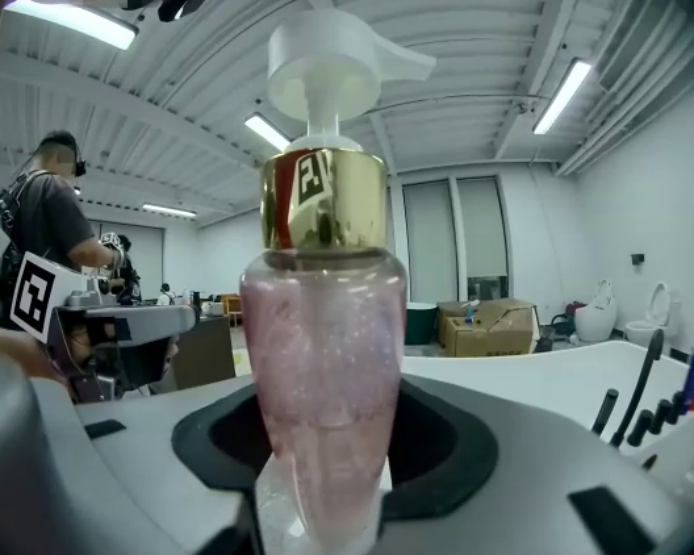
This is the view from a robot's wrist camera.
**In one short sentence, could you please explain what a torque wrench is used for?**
A torque wrench is used to tighten bolts or nuts to a specific torque.

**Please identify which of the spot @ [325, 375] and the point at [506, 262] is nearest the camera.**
spot @ [325, 375]

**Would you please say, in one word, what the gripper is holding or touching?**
Bottle

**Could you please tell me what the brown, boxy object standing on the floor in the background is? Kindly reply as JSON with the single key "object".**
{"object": "cardboard box"}

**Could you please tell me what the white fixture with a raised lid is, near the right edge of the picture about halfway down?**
A white toilet

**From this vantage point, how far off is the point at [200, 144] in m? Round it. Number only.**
1.9

